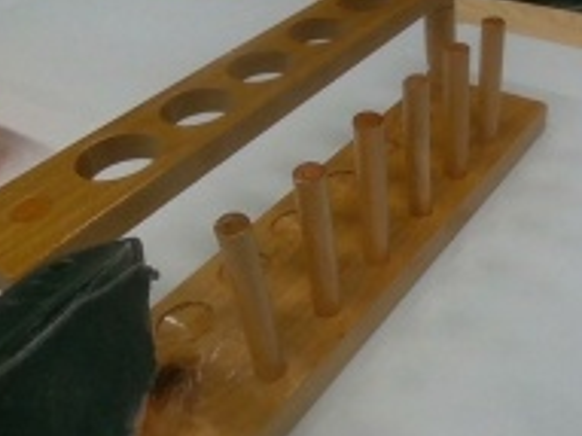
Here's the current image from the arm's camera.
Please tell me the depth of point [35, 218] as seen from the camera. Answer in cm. The camera is 17.4 cm from point [35, 218].
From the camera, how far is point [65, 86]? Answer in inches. The camera is 17.2 in from point [65, 86].
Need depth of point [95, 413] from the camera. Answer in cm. About 7.8 cm from the camera.
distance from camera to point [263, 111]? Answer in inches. Around 8.0 in.
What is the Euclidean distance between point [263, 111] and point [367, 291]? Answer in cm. About 7.3 cm apart.
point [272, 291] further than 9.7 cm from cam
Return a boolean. True
